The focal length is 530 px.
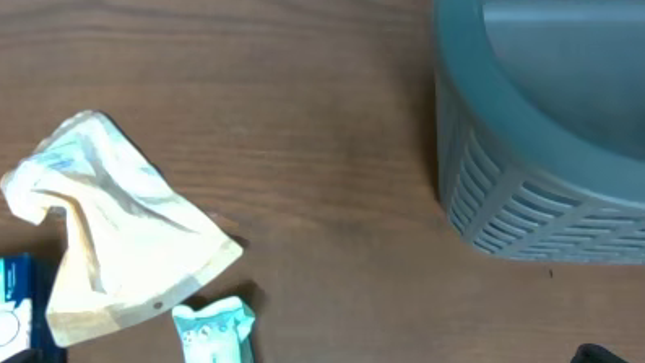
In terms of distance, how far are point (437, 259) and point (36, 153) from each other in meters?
0.353

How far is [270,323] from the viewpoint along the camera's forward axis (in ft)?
1.401

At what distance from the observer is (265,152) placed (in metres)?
0.482

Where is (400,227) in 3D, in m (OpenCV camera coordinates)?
(0.065, 0.039, 0.453)

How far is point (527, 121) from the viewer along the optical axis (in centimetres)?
18.7

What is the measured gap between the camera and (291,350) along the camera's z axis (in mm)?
419

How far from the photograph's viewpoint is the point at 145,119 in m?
0.499

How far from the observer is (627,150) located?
44.3 cm

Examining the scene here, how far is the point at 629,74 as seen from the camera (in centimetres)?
46.6

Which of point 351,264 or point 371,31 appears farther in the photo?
point 371,31

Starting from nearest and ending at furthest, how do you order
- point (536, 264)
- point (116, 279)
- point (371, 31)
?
point (116, 279), point (536, 264), point (371, 31)

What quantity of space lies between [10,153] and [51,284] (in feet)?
0.504

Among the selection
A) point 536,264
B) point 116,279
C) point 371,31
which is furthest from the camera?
point 371,31

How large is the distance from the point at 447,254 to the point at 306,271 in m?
0.117

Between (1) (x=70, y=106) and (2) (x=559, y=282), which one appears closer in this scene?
(2) (x=559, y=282)

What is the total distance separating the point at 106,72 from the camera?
520mm

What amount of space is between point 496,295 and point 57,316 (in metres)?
0.341

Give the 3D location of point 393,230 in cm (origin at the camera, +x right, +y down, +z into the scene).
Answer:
(5.9, 4.1, 45.2)

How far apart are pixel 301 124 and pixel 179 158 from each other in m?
0.117

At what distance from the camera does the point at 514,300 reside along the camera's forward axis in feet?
1.404

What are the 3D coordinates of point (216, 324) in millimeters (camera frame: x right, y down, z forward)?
(-79, 107, 386)

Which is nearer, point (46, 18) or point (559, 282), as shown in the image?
point (559, 282)

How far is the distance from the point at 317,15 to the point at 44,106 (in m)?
0.289
